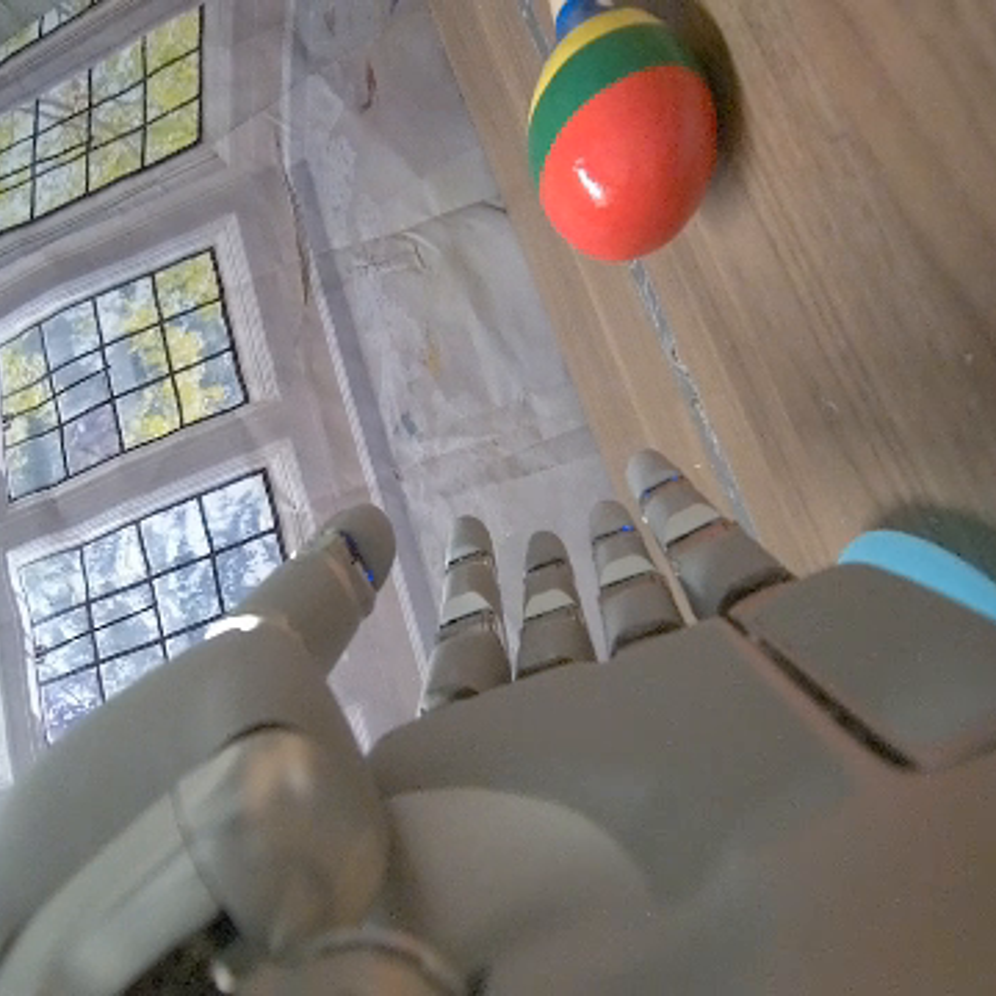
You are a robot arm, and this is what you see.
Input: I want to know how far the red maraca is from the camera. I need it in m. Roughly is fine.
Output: roughly 0.17 m
